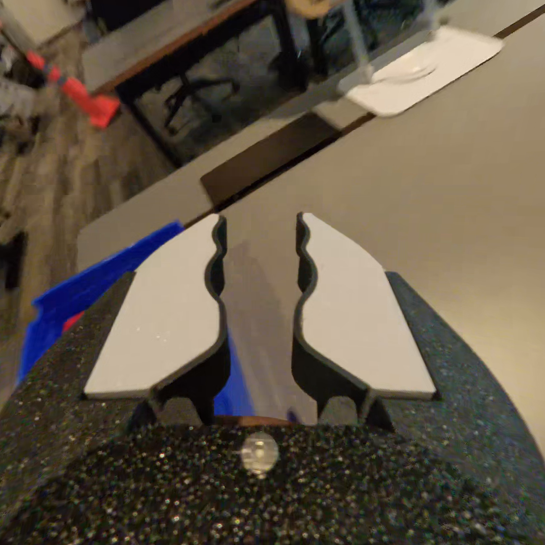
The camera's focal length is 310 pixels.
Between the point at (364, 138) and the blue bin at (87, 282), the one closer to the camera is the blue bin at (87, 282).
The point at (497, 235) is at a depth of 0.340 meters.
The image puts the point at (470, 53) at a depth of 0.486 meters.
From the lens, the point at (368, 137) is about 0.475 meters away.
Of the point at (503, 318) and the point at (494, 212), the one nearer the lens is the point at (503, 318).
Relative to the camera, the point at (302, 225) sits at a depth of 0.119 meters.
